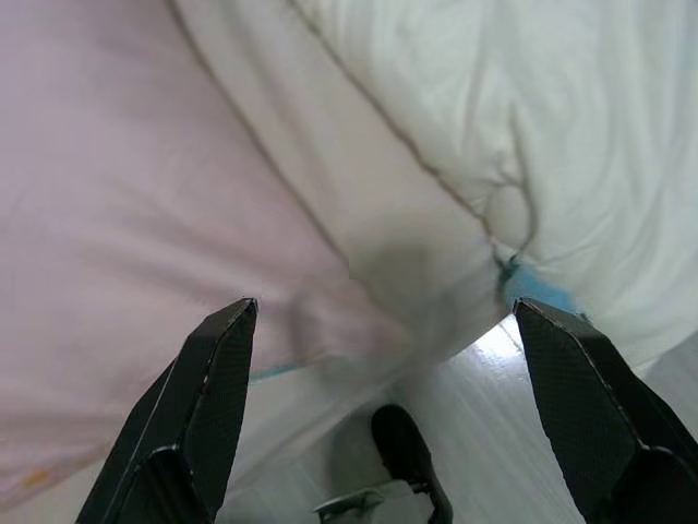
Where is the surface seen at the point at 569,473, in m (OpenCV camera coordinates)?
(0.041, 0.041, 0.082)

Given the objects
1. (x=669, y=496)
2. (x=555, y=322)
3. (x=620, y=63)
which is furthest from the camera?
(x=620, y=63)

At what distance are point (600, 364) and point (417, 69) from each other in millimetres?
171

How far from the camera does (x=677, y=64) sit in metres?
0.185

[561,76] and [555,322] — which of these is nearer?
[555,322]

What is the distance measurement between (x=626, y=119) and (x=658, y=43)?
34mm

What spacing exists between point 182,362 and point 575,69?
0.633 ft

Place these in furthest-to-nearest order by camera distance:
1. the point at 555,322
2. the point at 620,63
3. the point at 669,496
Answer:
the point at 620,63, the point at 555,322, the point at 669,496

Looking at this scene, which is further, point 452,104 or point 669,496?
point 452,104

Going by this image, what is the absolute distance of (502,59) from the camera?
193mm

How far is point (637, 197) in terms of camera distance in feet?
0.634

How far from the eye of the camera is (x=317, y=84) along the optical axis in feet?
0.849

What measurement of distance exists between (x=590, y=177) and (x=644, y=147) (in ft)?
0.079

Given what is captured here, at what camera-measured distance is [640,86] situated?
18.6 cm

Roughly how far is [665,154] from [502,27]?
0.089m

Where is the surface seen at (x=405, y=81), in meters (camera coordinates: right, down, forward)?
(0.027, -0.086, 0.216)

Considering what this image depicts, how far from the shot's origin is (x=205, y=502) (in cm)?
7.5

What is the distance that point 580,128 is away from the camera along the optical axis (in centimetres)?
18.9

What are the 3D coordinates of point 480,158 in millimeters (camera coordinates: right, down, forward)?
(63, -47, 212)

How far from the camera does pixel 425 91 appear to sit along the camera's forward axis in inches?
8.28

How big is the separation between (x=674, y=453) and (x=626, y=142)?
0.534 ft

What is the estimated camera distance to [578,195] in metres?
0.197

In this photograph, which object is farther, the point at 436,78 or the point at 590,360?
the point at 436,78
